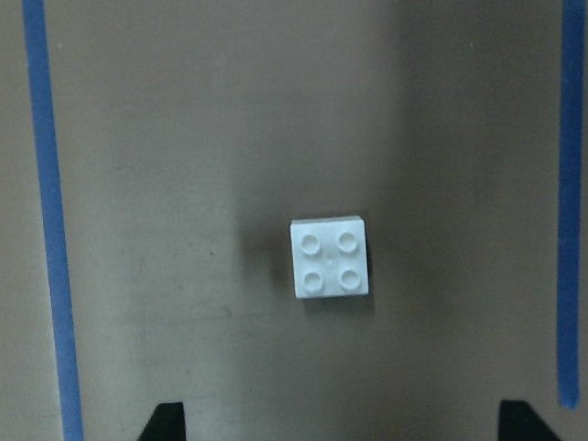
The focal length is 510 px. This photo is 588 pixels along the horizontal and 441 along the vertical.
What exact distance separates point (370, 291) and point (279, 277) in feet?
0.145

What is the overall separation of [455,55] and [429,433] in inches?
7.06

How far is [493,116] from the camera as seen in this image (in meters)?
0.232

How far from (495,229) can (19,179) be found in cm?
22.5

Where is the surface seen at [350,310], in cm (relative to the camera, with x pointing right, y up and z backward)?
(2.7, -4.3, -24.4)

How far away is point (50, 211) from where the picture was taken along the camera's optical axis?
245 millimetres

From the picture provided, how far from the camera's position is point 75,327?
251 millimetres

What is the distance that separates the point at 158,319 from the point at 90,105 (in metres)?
0.106

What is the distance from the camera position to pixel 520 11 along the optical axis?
0.744 feet

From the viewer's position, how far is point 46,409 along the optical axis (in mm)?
255

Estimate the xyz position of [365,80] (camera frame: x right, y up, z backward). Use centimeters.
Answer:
(3.3, 6.4, -23.3)

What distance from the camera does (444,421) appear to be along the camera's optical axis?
0.247 meters

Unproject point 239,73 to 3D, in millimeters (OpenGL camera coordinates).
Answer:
(-25, 67, -236)

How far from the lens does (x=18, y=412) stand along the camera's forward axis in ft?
0.838

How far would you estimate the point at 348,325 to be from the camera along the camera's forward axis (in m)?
0.245

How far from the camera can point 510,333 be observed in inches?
9.48

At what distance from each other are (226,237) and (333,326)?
0.219ft

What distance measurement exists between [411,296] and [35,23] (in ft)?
0.705
